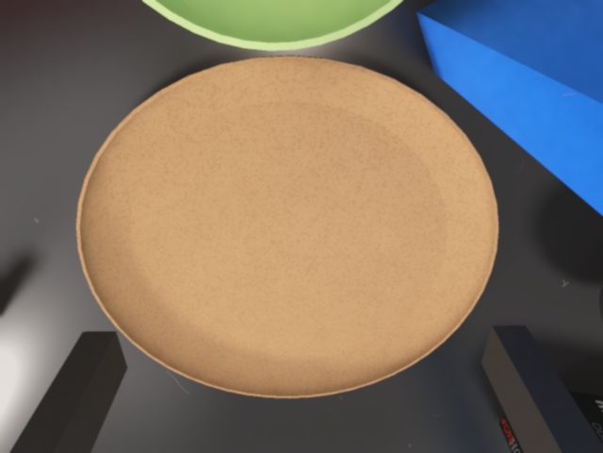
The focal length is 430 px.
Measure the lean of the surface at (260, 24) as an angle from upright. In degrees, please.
21 deg
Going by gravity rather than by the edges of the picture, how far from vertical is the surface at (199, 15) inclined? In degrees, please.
10 deg
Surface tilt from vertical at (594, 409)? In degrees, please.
0 deg
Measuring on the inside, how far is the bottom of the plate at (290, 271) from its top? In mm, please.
9 mm
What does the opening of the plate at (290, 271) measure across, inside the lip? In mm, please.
151 mm
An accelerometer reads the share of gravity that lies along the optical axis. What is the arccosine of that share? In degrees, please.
33 deg
